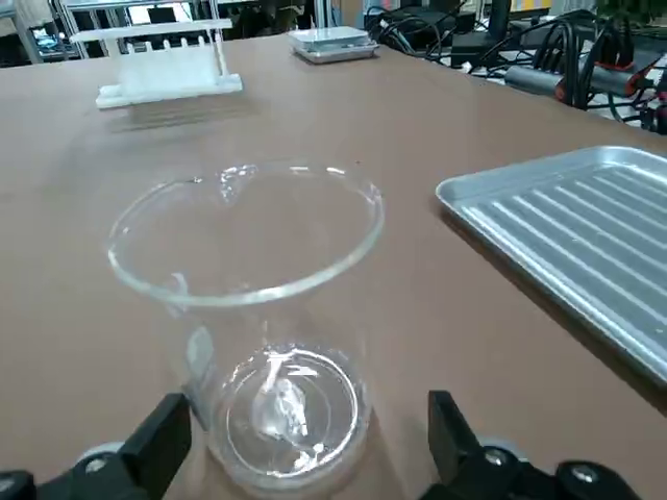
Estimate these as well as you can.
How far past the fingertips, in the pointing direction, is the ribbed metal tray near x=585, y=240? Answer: 4.4 inches
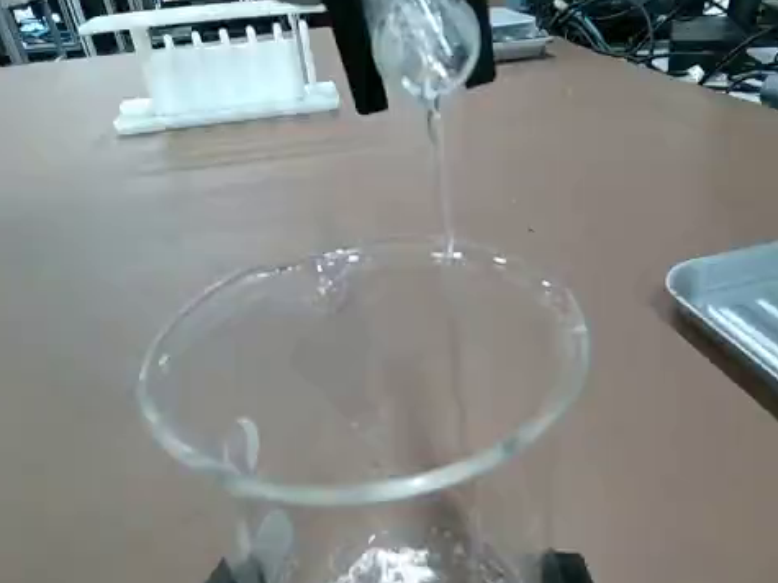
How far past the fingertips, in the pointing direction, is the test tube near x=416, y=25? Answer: 0.8 inches
